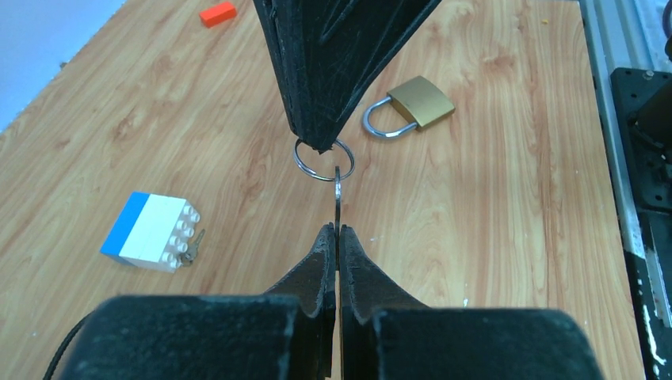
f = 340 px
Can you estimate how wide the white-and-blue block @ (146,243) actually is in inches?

2.6

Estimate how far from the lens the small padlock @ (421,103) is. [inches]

15.5

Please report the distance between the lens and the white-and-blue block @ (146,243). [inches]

12.0

